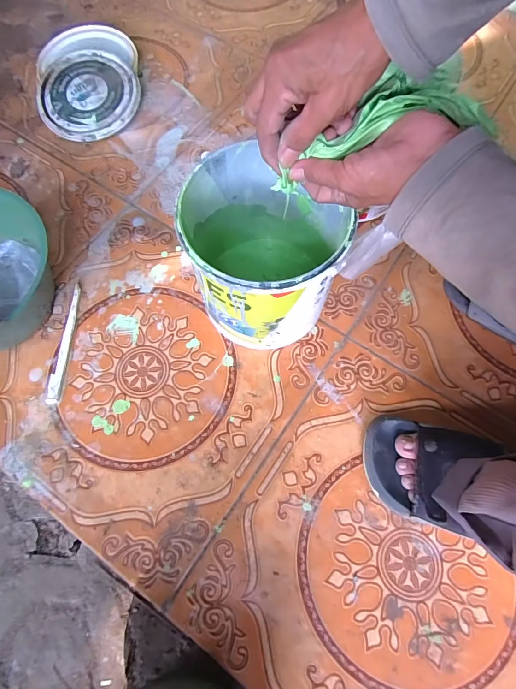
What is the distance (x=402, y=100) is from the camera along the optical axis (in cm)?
28.8

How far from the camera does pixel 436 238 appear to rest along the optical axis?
0.908ft

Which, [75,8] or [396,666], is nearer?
[396,666]

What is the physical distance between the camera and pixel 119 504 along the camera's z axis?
44.9cm

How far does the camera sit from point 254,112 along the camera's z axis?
30.8 centimetres

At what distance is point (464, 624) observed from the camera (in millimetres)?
402

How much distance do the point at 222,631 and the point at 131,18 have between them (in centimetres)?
107.9

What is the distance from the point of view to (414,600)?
1.345 feet

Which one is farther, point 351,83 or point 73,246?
point 73,246

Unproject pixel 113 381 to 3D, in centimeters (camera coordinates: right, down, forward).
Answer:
(-19.6, 5.0, 50.0)

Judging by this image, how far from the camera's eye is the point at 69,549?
0.461 metres

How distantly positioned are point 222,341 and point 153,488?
208mm

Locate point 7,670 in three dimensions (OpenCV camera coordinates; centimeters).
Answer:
(-28.6, 37.2, 42.1)

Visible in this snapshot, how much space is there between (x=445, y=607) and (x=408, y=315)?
35.3cm

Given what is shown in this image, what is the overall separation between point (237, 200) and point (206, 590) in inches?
18.38

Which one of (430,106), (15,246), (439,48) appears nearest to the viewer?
(439,48)

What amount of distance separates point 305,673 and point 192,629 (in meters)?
0.129

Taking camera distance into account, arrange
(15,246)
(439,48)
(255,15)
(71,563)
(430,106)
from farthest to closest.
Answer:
(255,15) > (15,246) > (71,563) > (430,106) > (439,48)

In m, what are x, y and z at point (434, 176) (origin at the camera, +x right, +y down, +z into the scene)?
(0.122, -0.115, 0.254)

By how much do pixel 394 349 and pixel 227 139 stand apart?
1.506ft

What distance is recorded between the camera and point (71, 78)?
0.660 metres

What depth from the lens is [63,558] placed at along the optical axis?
45.6cm

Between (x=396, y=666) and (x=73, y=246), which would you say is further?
(x=73, y=246)
